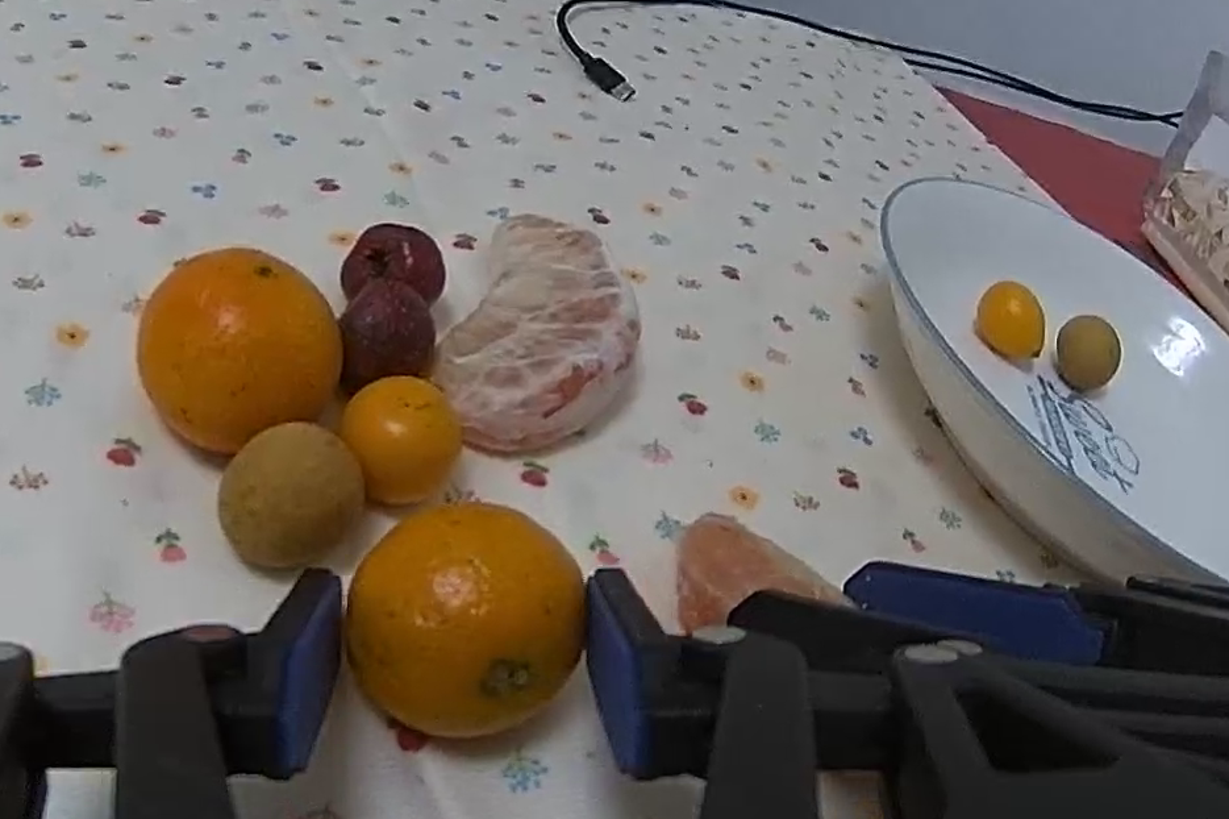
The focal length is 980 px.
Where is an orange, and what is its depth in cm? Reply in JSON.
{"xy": [463, 623], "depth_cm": 13.7}
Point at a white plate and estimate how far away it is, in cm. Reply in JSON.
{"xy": [1187, 469], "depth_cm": 28.6}
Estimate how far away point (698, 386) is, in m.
0.26
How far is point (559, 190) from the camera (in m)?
0.32
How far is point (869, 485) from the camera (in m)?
0.24
